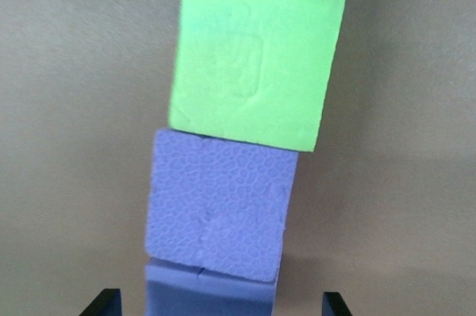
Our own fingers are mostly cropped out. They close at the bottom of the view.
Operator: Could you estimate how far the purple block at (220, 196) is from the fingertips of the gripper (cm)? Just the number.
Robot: 6.1
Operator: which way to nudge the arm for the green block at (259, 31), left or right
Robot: right
